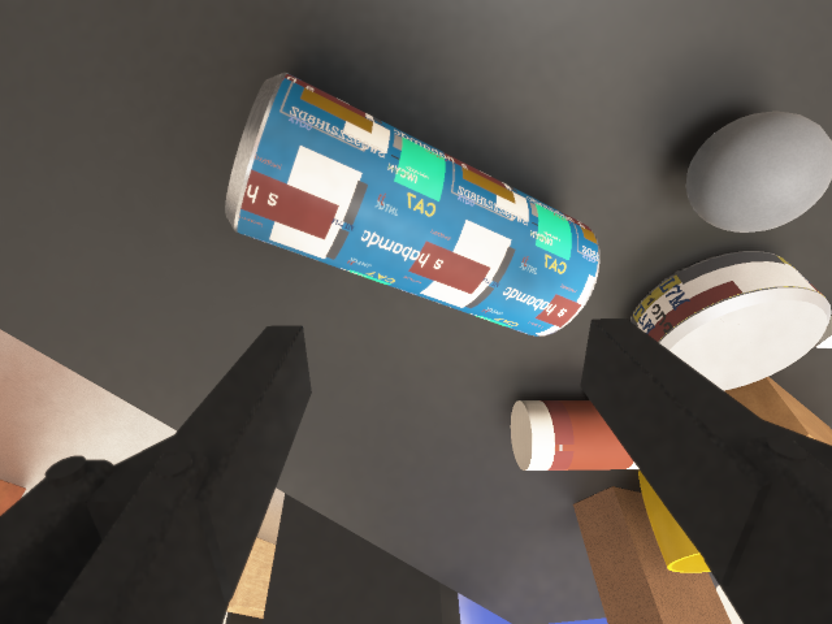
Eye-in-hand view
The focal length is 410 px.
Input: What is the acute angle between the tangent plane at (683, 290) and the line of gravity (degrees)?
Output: 0
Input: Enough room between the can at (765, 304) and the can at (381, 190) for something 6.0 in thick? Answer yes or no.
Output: No
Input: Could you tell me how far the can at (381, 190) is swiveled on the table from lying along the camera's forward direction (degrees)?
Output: 60
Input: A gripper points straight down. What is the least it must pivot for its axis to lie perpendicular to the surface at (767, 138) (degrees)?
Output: 70
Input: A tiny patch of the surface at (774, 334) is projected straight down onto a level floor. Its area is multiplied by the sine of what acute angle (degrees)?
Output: 90
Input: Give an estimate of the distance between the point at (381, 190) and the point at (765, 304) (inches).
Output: 7.2
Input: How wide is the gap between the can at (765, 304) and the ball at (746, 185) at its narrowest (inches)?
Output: 1.5
